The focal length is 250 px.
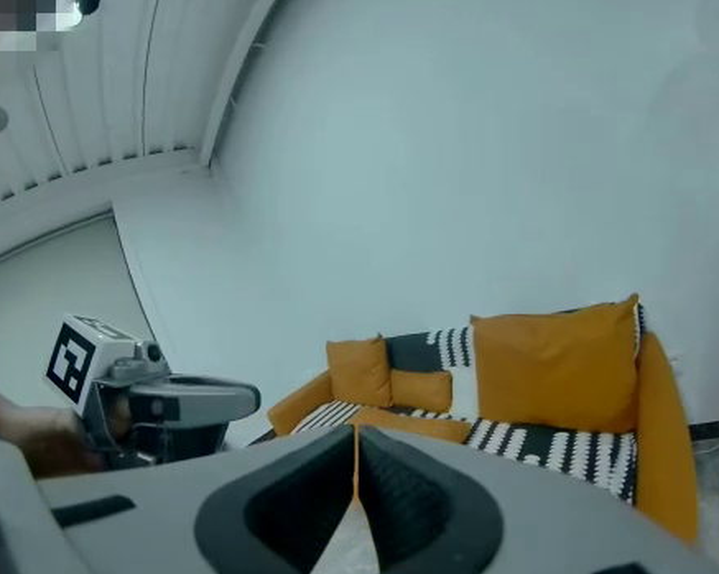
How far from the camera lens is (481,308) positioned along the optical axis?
94.1 centimetres

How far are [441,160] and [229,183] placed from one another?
6.875 ft

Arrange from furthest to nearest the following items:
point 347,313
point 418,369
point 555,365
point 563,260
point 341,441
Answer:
1. point 347,313
2. point 418,369
3. point 563,260
4. point 555,365
5. point 341,441

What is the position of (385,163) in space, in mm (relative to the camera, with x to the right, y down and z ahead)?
(116, -547, 1041)

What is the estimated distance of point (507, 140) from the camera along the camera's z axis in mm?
689

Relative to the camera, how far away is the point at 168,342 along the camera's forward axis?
1676 millimetres

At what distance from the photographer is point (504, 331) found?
0.718m

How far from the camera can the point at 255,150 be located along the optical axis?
1.713m

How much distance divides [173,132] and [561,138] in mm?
2821

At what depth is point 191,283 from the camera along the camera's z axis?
1901mm

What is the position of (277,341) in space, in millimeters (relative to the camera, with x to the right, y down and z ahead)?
(-765, 502, 2207)

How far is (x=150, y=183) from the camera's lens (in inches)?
72.90

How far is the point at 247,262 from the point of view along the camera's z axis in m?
2.250

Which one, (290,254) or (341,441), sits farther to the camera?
(290,254)

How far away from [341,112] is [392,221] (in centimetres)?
62.3

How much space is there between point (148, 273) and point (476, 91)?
2.443 m

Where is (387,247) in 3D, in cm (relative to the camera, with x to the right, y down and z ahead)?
(13.3, -18.8, 117.2)

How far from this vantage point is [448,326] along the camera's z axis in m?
1.071

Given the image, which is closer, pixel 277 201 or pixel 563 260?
pixel 563 260

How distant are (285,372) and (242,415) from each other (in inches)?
86.01

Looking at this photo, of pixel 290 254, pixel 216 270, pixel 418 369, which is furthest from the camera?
pixel 216 270

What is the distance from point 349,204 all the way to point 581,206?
0.998 meters

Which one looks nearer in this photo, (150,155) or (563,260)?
(563,260)
